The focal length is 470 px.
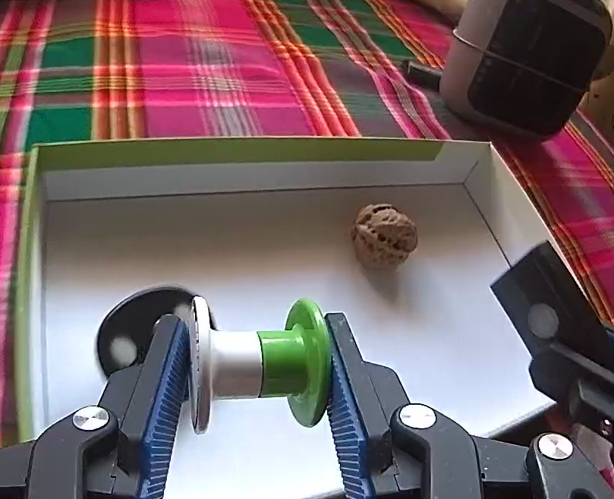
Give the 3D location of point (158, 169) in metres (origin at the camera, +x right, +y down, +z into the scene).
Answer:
(-0.064, -0.034, 0.192)

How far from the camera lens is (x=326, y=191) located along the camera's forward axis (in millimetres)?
238

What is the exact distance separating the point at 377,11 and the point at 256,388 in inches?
16.95

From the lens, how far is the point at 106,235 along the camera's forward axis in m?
0.186

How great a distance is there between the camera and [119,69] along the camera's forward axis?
0.255 meters

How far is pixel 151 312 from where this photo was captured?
0.480 ft

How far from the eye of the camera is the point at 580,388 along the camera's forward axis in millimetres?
129

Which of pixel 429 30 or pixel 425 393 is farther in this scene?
pixel 429 30

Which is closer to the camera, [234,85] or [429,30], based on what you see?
[234,85]

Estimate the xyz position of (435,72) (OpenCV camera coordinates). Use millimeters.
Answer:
(106, -139, 346)

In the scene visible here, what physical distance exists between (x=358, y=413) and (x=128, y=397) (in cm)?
4.5

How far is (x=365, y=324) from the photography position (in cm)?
19.9

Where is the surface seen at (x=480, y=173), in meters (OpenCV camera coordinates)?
(0.104, -0.043, 0.263)

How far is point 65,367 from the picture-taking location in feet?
0.485

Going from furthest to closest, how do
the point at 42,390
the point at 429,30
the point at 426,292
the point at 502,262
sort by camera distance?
the point at 429,30 → the point at 502,262 → the point at 426,292 → the point at 42,390

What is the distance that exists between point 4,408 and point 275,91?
0.771 ft

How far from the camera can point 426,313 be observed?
213mm

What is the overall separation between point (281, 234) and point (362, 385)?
12.9 centimetres

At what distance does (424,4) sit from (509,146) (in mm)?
240

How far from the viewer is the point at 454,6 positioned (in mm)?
447

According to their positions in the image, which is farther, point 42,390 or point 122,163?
point 122,163

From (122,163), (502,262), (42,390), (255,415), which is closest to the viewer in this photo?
(42,390)

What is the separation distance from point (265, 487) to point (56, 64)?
261 mm
